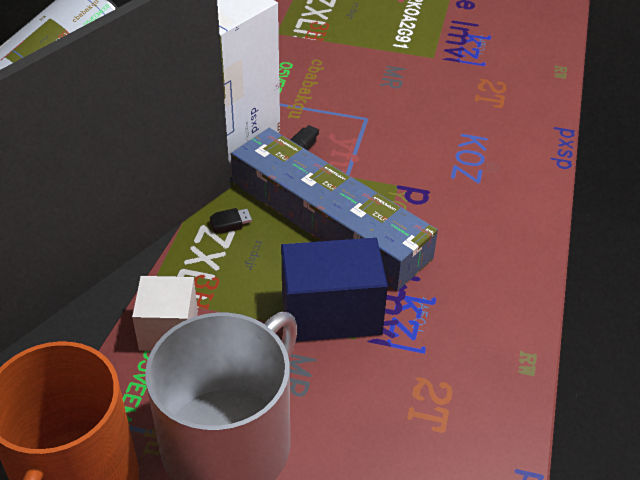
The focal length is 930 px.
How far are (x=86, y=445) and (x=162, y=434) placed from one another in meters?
0.062

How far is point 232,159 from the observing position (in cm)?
82.2

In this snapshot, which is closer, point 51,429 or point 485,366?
point 51,429

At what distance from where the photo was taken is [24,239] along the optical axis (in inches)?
26.26

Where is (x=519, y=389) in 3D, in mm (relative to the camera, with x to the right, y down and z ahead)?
(148, 111, 694)

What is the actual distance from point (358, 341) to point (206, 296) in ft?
0.423

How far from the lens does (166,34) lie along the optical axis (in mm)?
676

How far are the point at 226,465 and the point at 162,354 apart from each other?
0.275 ft

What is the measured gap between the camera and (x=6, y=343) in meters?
0.707

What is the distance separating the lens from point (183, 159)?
2.509 ft

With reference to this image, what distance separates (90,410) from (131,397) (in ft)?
0.153

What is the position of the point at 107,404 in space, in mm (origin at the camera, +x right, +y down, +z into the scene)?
(-142, 110, 625)

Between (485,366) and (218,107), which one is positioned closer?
(485,366)

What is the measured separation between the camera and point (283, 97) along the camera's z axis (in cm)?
93.3

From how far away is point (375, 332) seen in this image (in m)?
0.722

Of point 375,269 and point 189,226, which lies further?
point 189,226

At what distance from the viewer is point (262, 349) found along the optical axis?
63.5 cm

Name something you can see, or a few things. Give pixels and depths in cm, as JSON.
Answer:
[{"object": "box", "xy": [332, 203], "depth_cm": 77.5}, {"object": "plug", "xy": [229, 220], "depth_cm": 79.7}]
